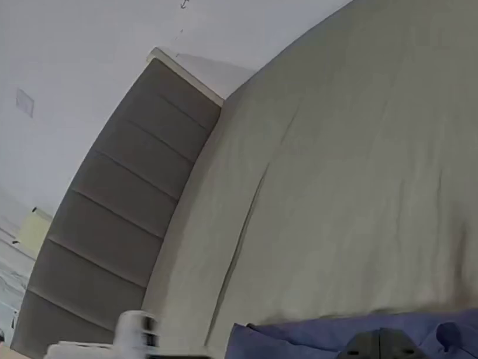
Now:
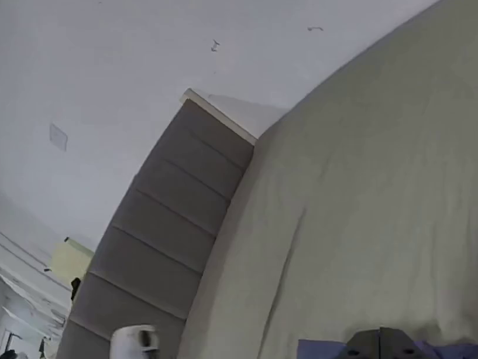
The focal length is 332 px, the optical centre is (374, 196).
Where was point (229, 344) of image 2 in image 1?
[186, 311]
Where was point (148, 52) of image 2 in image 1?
[117, 9]
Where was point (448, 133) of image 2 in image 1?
[421, 88]
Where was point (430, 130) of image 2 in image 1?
[402, 85]
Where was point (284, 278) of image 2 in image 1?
[242, 241]
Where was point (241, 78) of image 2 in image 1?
[211, 36]
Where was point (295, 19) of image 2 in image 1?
out of view
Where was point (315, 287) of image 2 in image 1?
[273, 249]
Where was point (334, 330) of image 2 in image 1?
[291, 295]
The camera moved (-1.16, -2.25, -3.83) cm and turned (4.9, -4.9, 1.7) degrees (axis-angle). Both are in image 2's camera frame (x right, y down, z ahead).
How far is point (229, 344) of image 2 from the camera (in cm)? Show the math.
In image 1: (186, 311)
Lens distortion: too large to triangulate
Estimated depth ≈ 63.4 cm
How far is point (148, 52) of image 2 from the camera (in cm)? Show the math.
In image 1: (117, 9)
Lens distortion: too large to triangulate
Estimated depth ≈ 107.4 cm
